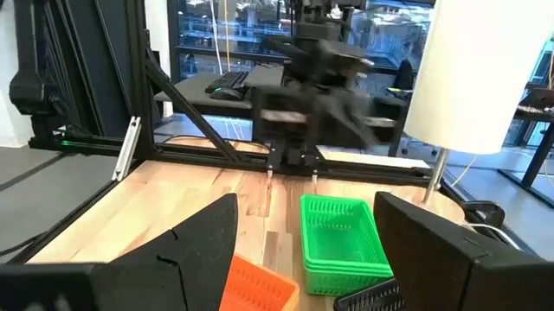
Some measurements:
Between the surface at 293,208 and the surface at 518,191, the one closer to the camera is the surface at 293,208.
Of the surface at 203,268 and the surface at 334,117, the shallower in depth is the surface at 203,268.
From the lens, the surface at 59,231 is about 42.1 centimeters away.
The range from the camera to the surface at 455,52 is 41.5 centimeters.
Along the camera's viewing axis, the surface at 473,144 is 44.2 centimeters out.
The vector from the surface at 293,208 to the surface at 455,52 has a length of 37.4 centimeters.
